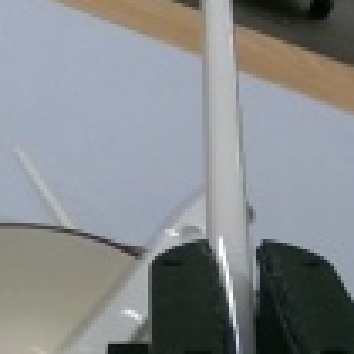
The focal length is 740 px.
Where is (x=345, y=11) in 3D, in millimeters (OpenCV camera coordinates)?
(452, -437, 2030)

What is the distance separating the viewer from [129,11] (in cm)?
51.0

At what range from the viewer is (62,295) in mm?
206

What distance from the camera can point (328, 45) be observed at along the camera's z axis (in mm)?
1882

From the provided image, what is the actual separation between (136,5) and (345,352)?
0.464 m

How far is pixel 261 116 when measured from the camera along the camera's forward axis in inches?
16.01

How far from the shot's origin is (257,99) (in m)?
0.420

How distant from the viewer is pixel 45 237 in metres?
0.208

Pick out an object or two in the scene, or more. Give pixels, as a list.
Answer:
- chopstick (217, 109)

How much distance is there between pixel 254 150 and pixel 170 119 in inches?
1.84

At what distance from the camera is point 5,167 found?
0.336m

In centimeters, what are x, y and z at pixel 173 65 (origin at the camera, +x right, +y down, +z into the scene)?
(-0.2, -6.3, 43.2)

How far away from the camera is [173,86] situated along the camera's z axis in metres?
0.415
